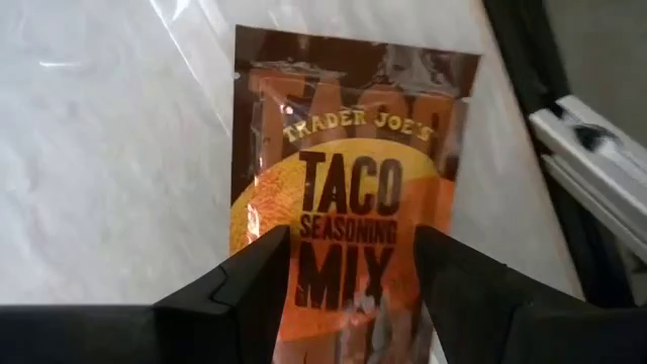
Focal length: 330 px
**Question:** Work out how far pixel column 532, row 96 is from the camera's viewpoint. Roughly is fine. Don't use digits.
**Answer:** twelve centimetres

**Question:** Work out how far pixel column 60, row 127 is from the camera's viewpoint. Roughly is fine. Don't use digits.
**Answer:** ten centimetres

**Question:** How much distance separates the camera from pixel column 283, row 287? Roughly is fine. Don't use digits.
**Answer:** ten centimetres

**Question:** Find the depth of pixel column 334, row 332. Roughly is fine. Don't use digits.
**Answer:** eleven centimetres

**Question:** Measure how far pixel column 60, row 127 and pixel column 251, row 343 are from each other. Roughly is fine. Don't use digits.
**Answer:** nine centimetres

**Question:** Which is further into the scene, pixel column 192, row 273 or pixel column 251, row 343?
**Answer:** pixel column 192, row 273

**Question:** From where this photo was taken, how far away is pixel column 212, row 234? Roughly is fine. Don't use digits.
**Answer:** twelve centimetres

